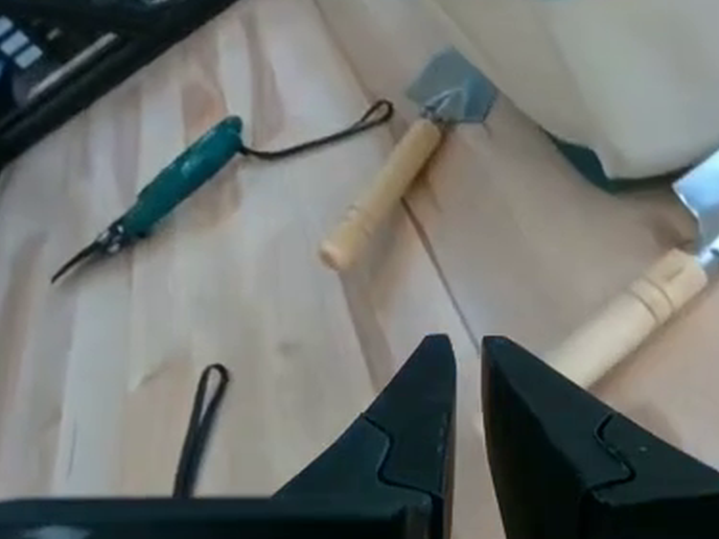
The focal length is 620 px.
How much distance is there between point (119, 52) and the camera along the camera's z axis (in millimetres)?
640

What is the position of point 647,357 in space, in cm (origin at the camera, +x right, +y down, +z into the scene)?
(9.5, 2.9, 19.8)

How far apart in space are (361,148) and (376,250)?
8.3 cm

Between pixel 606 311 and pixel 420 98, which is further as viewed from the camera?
pixel 420 98

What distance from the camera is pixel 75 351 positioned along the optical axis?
38.5cm

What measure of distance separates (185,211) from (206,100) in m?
0.133

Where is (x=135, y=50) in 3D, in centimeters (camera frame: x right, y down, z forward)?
(-22.0, -21.6, 63.4)

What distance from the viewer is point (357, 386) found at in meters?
0.257

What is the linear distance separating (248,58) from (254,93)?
0.204 ft

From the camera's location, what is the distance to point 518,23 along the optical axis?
19.4cm

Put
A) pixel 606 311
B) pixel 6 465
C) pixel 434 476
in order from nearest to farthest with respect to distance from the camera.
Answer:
pixel 434 476
pixel 606 311
pixel 6 465

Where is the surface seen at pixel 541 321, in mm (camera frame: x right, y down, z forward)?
(68, 19, 227)

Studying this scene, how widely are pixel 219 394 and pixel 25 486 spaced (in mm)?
124

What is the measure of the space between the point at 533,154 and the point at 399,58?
148 mm

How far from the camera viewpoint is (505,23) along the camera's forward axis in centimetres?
19.7

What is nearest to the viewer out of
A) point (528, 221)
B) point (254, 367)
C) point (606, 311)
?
point (606, 311)

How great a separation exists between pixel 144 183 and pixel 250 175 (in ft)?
0.381

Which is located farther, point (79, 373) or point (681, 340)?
point (79, 373)

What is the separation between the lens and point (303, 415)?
0.863 ft

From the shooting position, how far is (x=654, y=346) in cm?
19.9

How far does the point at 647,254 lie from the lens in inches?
8.66

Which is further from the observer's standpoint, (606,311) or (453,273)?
(453,273)

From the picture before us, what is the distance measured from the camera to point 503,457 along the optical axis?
8.9 cm
